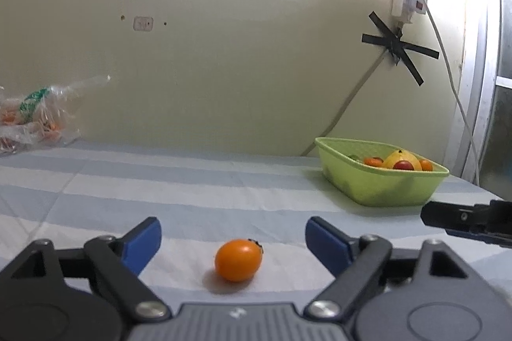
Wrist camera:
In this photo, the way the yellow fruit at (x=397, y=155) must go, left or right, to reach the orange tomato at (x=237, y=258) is left.
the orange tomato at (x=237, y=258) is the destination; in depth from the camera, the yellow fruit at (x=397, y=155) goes closer
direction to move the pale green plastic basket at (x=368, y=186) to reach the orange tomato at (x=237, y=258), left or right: left
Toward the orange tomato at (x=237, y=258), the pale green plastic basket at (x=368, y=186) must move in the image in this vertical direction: down.
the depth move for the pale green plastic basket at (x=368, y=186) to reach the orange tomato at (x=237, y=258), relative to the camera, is closer
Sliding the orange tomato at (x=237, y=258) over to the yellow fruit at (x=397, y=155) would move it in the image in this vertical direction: up.
